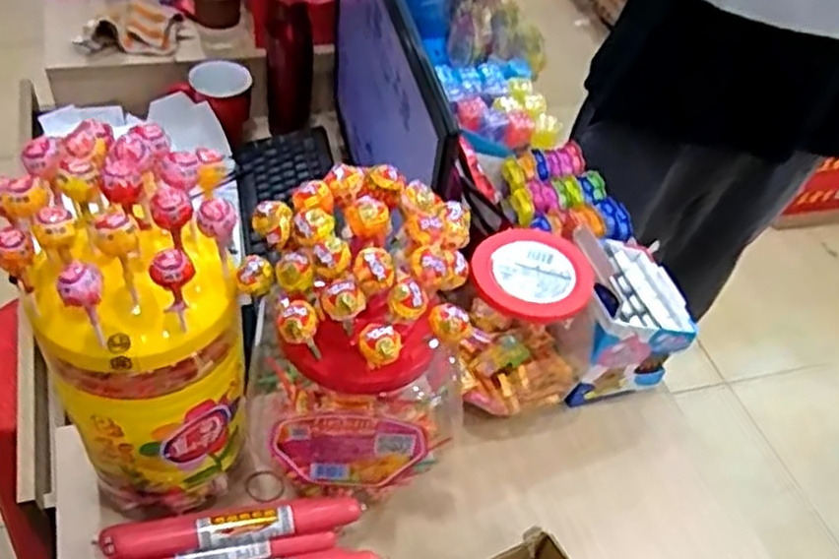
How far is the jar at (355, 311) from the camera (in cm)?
58.3
